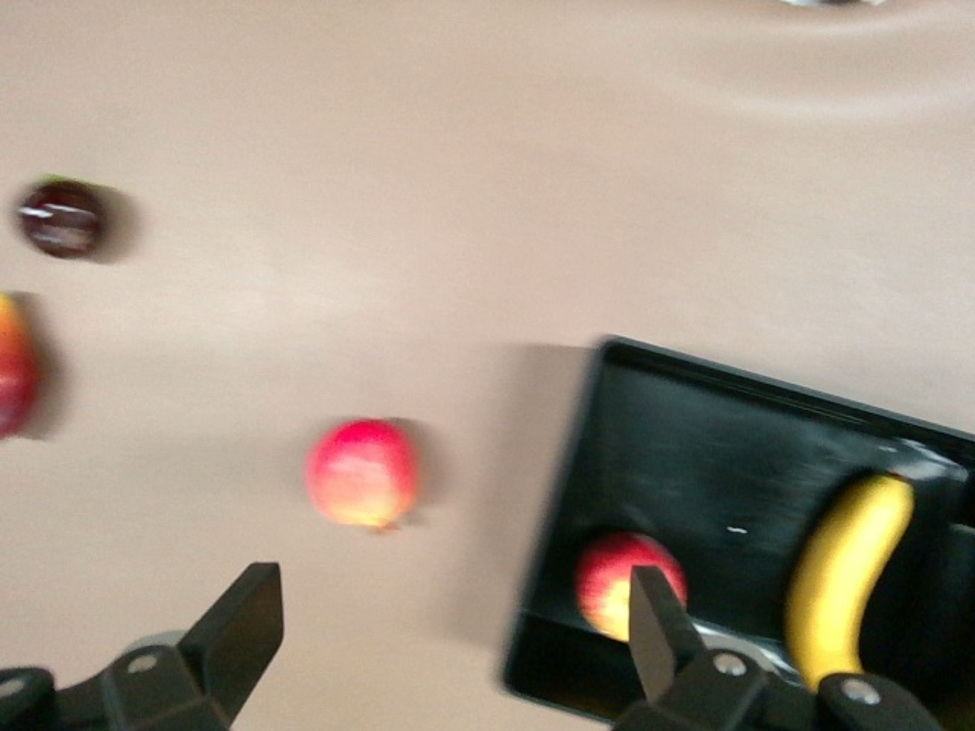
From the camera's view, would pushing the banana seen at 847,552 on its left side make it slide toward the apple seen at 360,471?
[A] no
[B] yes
A

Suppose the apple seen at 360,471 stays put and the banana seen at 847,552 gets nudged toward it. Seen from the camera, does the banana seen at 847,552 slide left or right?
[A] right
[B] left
B

